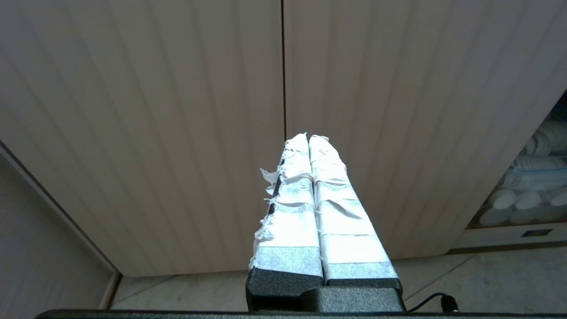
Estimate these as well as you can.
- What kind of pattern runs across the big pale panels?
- The panels have faint stripes running along them.
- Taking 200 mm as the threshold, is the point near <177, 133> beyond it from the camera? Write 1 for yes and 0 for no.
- 1
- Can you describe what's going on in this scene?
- A gripper with two dark fingers wrapped in ragged white material points toward a pair of pale, striped panels with a dark seam between them. A pale floor runs along the bottom, and on the right there is an open space holding stacked or rolled white items. Nothing appears to be held between the fingers.
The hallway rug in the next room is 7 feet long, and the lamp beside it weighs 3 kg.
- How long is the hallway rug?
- The hallway rug is 7 feet long.
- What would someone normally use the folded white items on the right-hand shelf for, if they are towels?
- Towels are normally used for drying things off.
